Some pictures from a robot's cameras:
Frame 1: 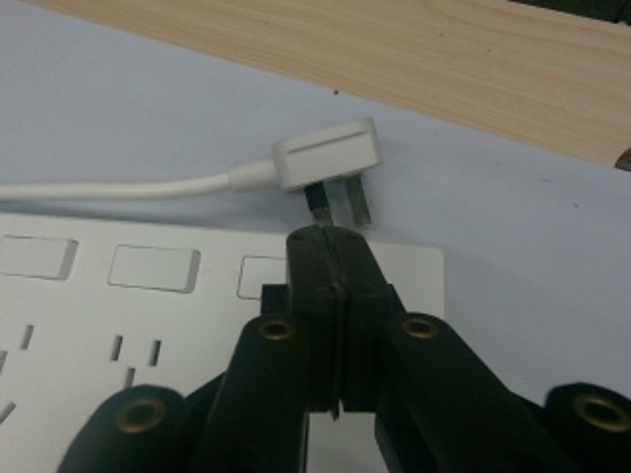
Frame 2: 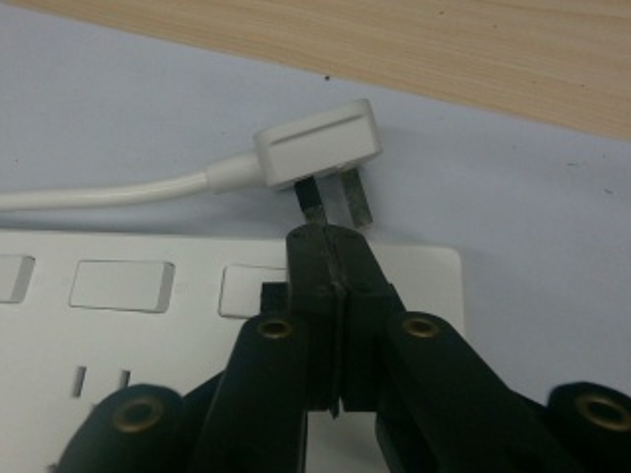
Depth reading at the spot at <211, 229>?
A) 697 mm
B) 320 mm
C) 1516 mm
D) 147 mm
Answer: D)
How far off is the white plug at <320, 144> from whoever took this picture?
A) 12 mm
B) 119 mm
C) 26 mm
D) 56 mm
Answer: B)
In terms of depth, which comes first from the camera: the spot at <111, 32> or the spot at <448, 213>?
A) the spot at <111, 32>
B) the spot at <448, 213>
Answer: B)
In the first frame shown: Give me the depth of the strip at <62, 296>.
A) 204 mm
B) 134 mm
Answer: B)
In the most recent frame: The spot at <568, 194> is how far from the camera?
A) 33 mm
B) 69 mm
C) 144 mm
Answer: C)
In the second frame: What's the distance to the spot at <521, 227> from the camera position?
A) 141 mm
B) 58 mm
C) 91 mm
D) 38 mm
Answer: A)
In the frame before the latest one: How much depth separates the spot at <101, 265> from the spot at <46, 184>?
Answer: 21 mm.
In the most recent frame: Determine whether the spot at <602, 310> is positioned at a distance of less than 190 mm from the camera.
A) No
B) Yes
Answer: B)
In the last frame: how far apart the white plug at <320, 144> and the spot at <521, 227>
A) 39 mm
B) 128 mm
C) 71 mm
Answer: C)
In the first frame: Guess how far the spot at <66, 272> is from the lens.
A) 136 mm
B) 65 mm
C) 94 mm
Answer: A)
